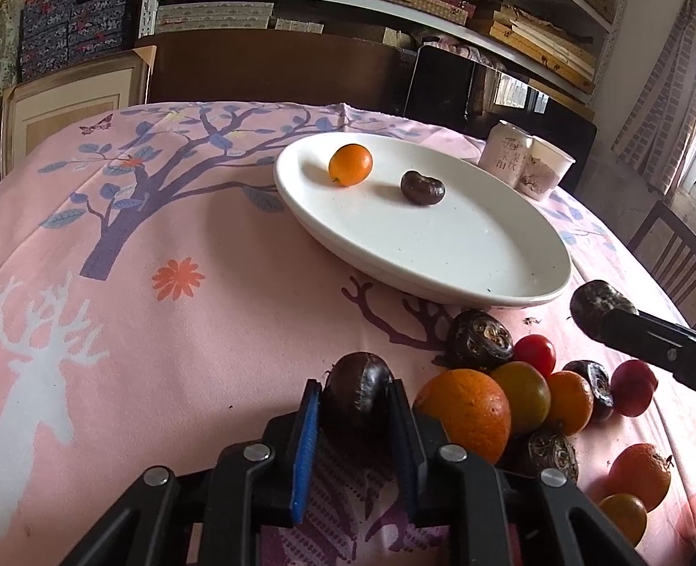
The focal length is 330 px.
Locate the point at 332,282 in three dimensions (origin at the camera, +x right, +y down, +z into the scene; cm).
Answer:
(-0.9, -0.1, 19.7)

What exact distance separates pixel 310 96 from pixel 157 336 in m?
1.07

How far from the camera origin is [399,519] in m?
0.11

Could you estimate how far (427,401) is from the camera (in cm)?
11.4

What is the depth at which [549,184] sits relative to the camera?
1.318 feet

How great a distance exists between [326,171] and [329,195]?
35mm

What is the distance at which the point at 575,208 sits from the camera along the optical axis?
0.44 metres

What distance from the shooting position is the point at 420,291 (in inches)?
6.73

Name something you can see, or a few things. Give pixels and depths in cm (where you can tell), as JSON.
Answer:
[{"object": "wooden chair", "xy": [681, 274]}, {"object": "dark brown fruit", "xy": [360, 367], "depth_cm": 11.7}]

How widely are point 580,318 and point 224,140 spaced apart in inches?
14.82

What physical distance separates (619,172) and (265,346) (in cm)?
167.0

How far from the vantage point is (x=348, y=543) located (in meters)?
0.10

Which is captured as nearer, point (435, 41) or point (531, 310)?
point (531, 310)

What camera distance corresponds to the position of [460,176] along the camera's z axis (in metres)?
0.35

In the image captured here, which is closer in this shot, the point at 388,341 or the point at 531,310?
the point at 388,341

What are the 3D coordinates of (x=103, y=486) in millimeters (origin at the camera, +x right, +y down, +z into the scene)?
(-98, 77, 85)

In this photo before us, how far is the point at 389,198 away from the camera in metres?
0.29

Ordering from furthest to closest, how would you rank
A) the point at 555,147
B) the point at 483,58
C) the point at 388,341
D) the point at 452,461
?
the point at 483,58, the point at 555,147, the point at 388,341, the point at 452,461
